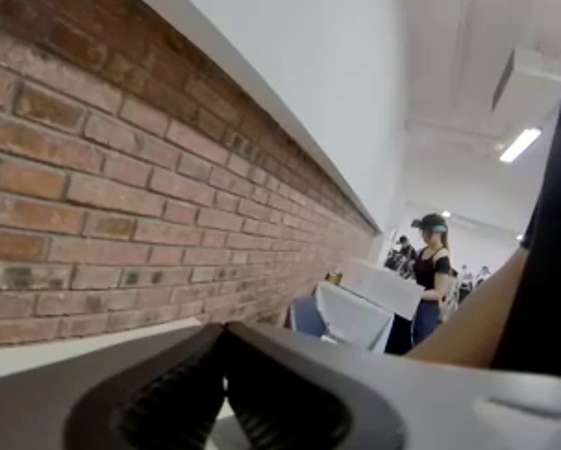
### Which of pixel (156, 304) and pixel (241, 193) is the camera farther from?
In terms of distance to the camera, between pixel (156, 304) and pixel (241, 193) the larger belongs to pixel (241, 193).

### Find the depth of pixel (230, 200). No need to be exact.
In this image, the depth of pixel (230, 200) is roughly 830mm.

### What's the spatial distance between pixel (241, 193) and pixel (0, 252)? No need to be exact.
The segment joining pixel (241, 193) and pixel (0, 252) has a length of 667mm.

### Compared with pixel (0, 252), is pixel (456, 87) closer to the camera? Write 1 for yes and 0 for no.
0

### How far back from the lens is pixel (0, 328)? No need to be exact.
The distance from the camera to pixel (0, 328) comes out to 328mm.

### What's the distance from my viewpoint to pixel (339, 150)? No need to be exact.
From the lens, pixel (339, 150) is about 1151mm away.

